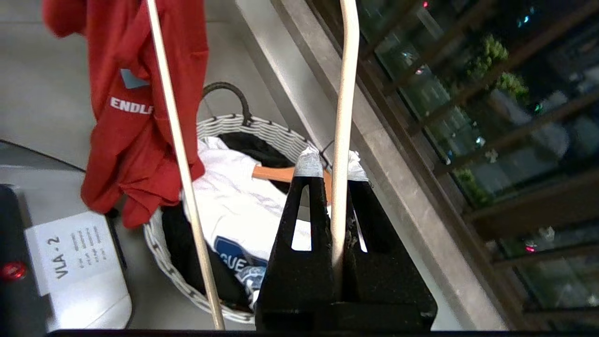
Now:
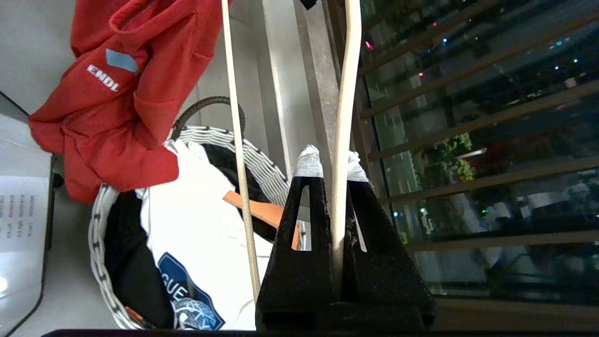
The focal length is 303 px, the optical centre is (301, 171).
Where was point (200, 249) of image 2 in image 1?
[246, 224]
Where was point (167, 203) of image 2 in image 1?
[204, 195]
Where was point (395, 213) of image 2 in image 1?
[431, 136]
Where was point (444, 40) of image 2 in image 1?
out of view
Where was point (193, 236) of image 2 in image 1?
[235, 215]
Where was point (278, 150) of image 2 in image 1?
[299, 124]
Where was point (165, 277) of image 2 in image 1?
[224, 256]
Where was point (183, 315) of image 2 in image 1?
[249, 281]
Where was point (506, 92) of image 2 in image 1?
out of view
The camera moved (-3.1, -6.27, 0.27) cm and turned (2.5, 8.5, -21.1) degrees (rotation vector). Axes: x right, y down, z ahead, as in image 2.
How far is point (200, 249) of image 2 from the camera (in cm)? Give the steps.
In image 1: (246, 224)
Lens distortion: small
Without the rotation = (246, 224) rotated by (-2.5, -8.5, 21.1) degrees = (179, 207)
Shift in y = 207 - 249 = -42 px
Pixels from centre = 207 - 171 = 36 px
Depth = (focal length * move down - pixels from centre * move ahead) / shift = (303 * (-6.27) - 36 * 0.27) / (-42) = (-1899.81 - 9.72) / (-42) = -1909.53 / (-42) = 45.5 cm
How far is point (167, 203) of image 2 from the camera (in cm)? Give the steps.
In image 1: (204, 195)
Lens distortion: small
Without the rotation = (204, 195) rotated by (-2.5, -8.5, 21.1) degrees = (147, 162)
Shift in y = 162 - 203 = -41 px
Pixels from centre = 162 - 171 = -9 px
Depth = (focal length * move down - pixels from centre * move ahead) / shift = (303 * (-6.27) - (-9) * 0.27) / (-41) = (-1899.81 - (-2.43)) / (-41) = -1897.38 / (-41) = 46.3 cm
